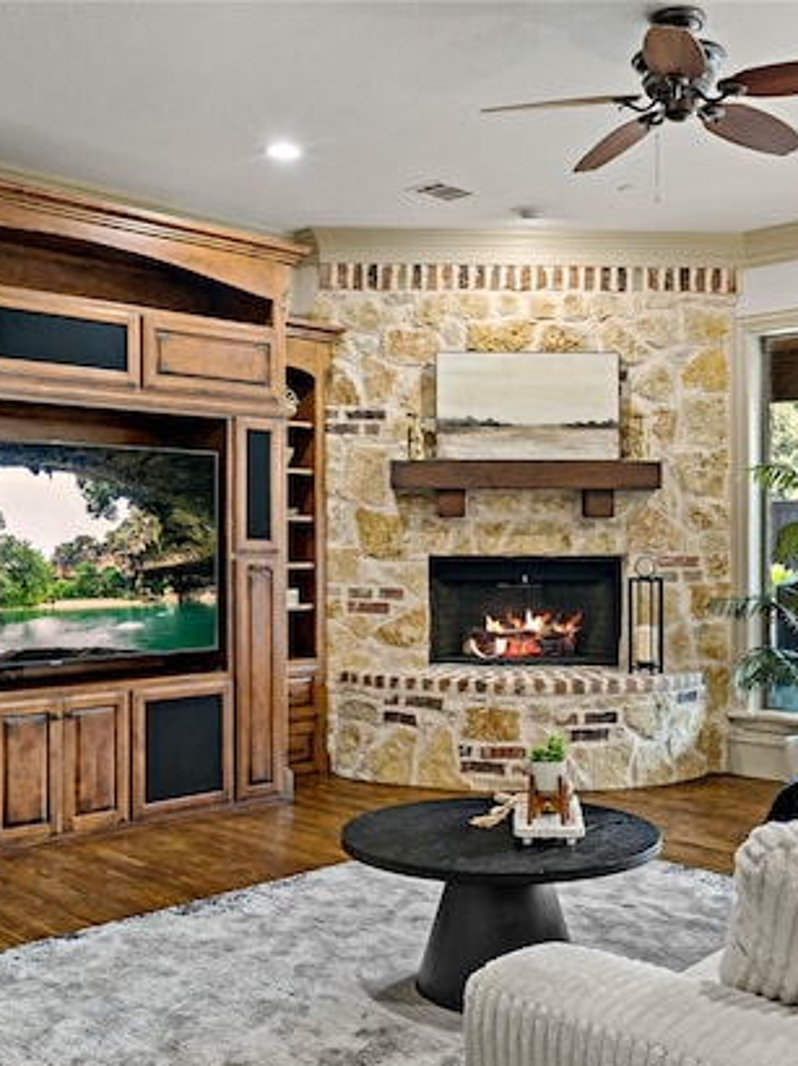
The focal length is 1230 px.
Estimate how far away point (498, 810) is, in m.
3.386
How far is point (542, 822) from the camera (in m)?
3.256
